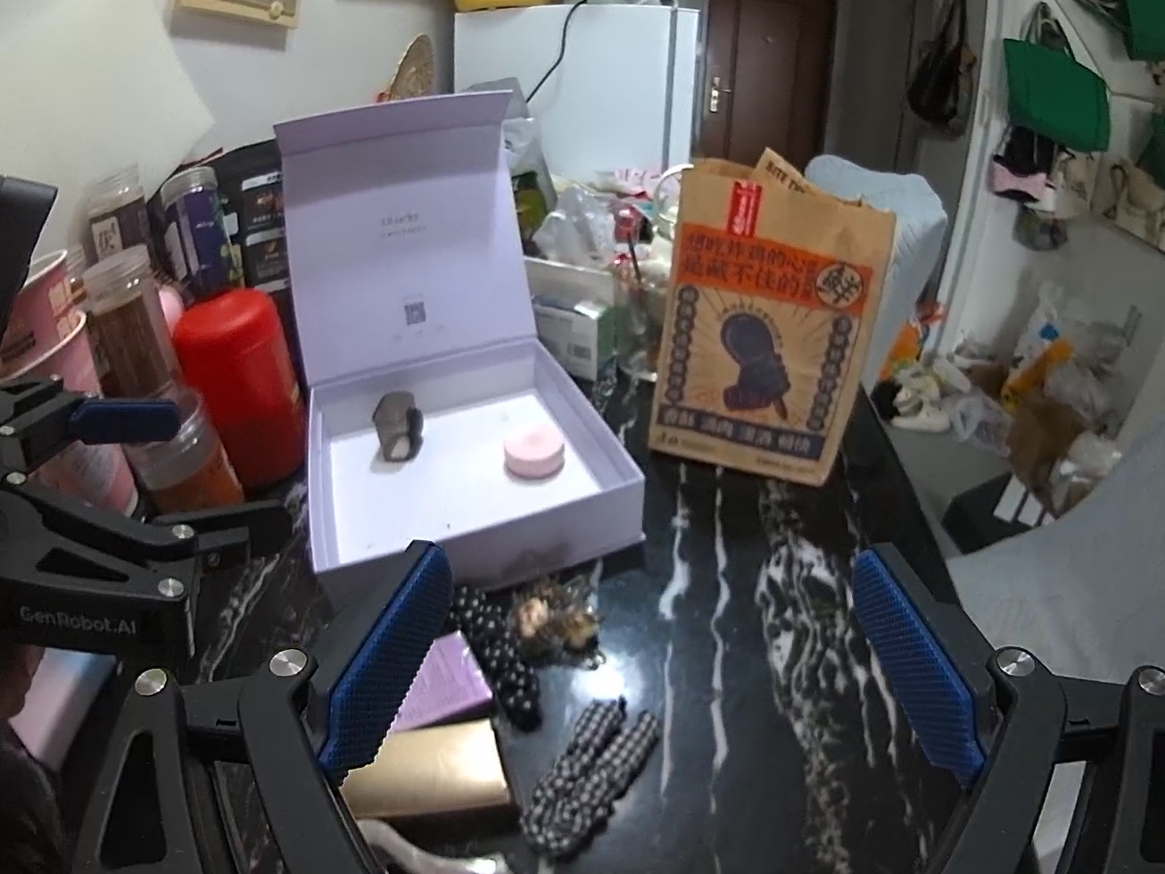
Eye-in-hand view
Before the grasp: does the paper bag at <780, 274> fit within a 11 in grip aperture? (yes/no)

yes

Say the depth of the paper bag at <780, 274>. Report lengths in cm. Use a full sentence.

From where the picture was taken, the paper bag at <780, 274> is about 37.0 cm away.

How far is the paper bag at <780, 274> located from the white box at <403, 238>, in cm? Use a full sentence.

The white box at <403, 238> lies at a distance from the paper bag at <780, 274> of about 33.2 cm.

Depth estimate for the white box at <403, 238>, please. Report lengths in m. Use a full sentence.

The white box at <403, 238> appears at a camera distance of 0.452 m.

